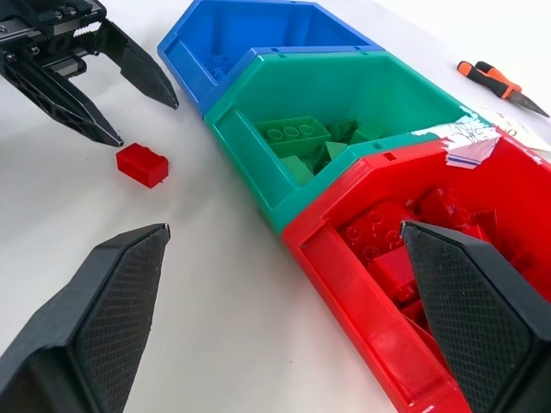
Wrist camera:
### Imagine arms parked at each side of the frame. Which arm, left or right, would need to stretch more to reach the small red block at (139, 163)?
Right

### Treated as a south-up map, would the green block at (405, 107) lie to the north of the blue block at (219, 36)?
Yes

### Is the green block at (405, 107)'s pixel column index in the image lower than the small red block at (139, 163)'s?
No

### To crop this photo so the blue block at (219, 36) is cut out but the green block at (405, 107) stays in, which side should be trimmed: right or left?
Left

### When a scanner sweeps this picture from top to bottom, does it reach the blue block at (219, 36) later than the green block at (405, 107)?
No

